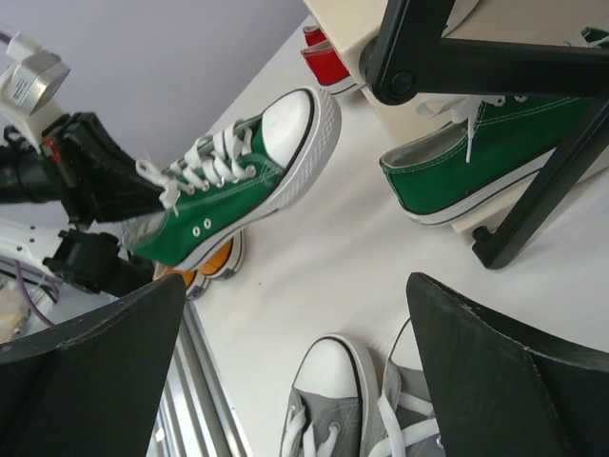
Moving the grey shoe @ [335, 389] toward the green shoe @ [240, 175]: is that a move to the left or to the right in this view?
A. right
B. left
B
Which sideways direction, as seen in the image, moves the gripper away from the white toe cap @ [326, 373]?
A. left
B. right
A
In the displayed image, does the grey shoe @ [335, 389] lie down or up relative to the green shoe @ [240, 175]?
A. down
B. up
A
